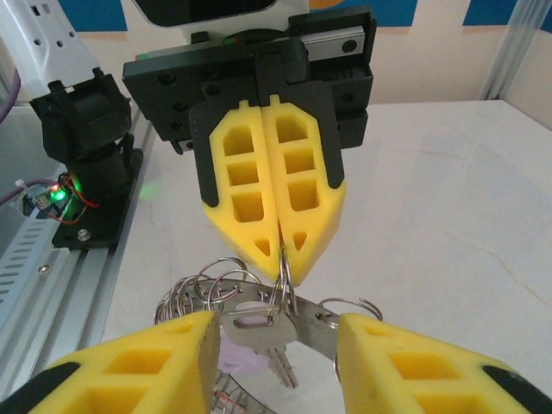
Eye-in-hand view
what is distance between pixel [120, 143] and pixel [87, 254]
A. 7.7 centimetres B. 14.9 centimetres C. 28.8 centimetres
B
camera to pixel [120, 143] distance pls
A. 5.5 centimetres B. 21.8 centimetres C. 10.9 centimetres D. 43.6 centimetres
D
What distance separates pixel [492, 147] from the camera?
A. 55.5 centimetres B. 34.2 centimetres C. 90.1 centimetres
A
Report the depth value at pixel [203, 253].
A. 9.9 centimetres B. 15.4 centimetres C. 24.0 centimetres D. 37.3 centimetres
D
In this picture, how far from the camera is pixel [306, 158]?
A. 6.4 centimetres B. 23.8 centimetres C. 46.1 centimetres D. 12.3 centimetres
D
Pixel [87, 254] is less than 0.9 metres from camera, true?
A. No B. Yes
B
